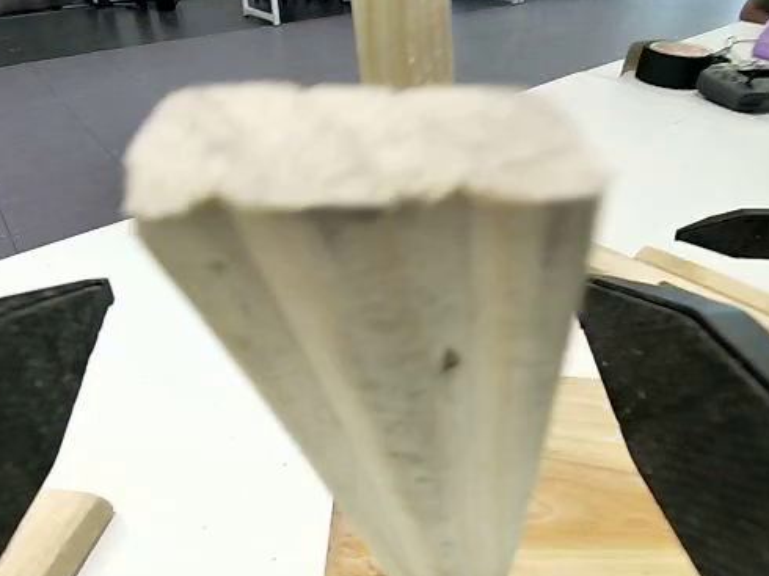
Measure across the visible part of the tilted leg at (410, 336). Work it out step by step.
Physical span ≈ 6.4 cm
Opposite edges: (177, 288), (560, 367)
Span in the image = √((560 - 177)² + (367 - 288)²) = 391 px
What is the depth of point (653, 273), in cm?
37.0
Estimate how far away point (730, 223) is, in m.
0.250
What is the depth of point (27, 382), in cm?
7.3
